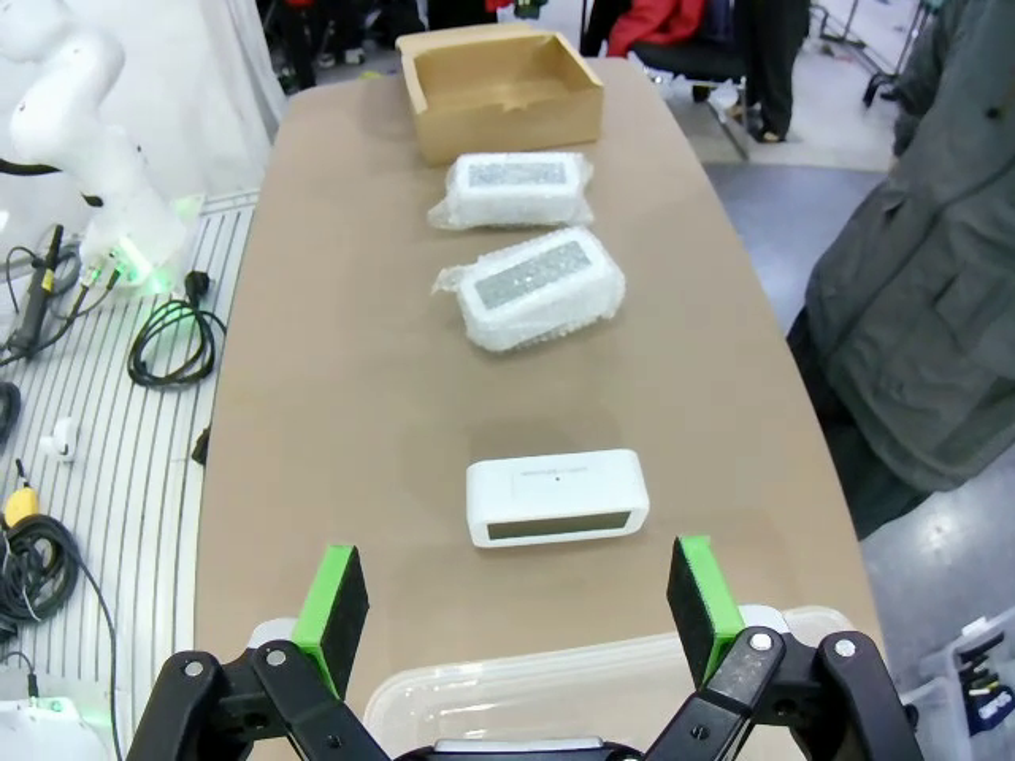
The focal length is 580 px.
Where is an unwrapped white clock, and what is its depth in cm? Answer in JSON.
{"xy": [557, 497], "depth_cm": 41.1}
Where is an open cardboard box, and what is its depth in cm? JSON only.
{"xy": [498, 91], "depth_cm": 81.0}
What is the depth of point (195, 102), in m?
1.545
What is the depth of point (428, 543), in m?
0.467
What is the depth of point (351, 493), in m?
0.491
